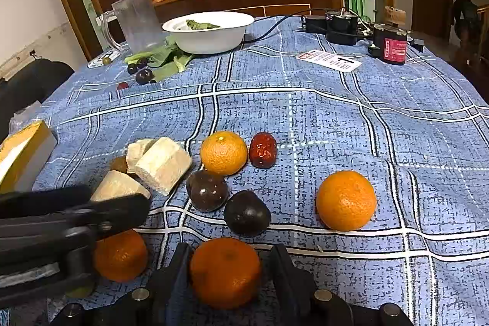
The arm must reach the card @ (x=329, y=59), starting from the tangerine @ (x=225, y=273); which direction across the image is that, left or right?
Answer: right
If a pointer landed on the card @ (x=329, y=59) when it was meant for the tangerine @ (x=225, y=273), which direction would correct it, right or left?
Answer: left
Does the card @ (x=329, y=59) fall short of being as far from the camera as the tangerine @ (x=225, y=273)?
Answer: no
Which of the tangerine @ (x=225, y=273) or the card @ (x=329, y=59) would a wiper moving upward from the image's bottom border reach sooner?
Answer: the tangerine
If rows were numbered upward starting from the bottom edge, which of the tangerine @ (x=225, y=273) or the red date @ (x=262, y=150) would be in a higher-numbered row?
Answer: the red date
